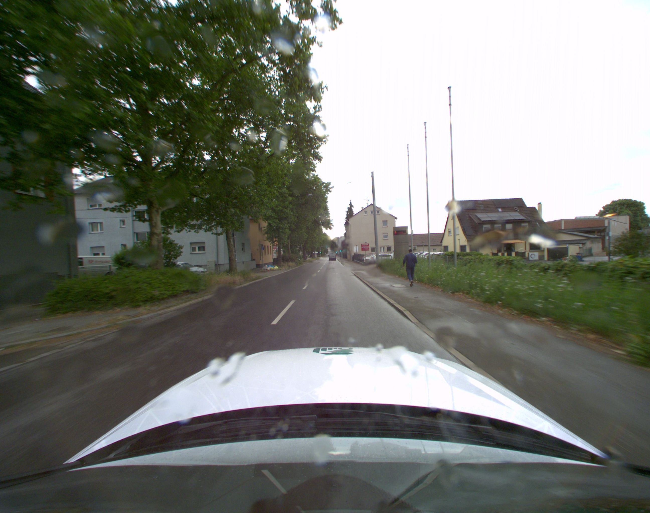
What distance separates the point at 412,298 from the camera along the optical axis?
7752mm

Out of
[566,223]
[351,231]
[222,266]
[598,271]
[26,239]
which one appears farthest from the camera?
[566,223]

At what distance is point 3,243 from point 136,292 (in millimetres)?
9757

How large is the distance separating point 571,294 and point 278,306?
23.8 feet

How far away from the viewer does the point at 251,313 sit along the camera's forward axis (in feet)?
22.2

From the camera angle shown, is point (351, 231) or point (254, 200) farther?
point (351, 231)

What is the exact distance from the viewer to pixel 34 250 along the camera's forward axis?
468 inches

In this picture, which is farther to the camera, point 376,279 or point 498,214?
point 498,214

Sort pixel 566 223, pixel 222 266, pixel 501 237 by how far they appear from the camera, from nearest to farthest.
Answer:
pixel 222 266 → pixel 501 237 → pixel 566 223

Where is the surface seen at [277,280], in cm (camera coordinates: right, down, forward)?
(-336, 163, 1571)

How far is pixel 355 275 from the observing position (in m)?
19.1

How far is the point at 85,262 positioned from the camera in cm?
1723

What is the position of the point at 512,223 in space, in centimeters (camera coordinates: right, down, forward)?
(2922, -492, 3874)

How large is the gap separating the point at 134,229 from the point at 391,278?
28.0 metres

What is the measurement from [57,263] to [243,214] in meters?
9.98

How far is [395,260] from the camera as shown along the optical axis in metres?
20.1

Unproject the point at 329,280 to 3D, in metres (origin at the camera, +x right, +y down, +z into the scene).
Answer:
(0.02, 1.58, 15.04)

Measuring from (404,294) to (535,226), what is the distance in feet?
142

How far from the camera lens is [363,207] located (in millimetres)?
62765

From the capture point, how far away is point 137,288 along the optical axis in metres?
7.13

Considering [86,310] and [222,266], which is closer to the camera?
[86,310]

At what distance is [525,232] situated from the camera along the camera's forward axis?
38.3 metres

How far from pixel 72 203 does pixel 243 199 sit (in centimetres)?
968
